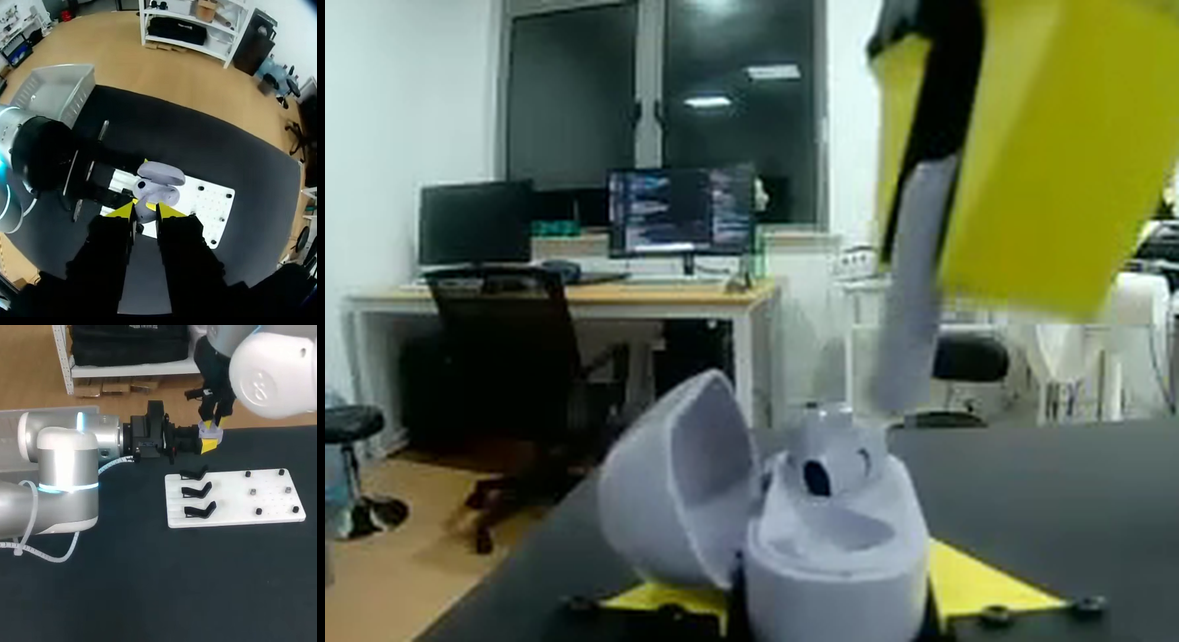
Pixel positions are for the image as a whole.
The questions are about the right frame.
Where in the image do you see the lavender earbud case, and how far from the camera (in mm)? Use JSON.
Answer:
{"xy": [833, 610], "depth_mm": 80}

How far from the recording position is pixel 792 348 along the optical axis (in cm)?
269.4

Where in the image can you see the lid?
[682,488]

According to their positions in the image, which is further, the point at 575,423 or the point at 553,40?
the point at 553,40

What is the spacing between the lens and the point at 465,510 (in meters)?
2.194

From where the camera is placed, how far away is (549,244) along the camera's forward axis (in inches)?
109.45

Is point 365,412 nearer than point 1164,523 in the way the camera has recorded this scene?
No

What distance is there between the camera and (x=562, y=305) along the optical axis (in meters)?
1.795

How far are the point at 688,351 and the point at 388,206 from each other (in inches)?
59.65

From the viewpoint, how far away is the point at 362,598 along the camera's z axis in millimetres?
1561

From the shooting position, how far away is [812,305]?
2659 mm

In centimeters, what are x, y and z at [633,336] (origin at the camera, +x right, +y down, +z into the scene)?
(-41.3, 5.2, 235.5)

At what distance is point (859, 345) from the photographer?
236.6cm

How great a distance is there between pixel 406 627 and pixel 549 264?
4.690ft

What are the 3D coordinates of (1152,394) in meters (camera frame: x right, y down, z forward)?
(1.230, 0.242, 1.847)

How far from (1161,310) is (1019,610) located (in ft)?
3.826

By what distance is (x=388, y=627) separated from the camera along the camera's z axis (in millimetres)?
1440

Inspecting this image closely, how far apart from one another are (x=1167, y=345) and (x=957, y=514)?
165.2 cm

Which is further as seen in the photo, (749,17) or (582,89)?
(582,89)
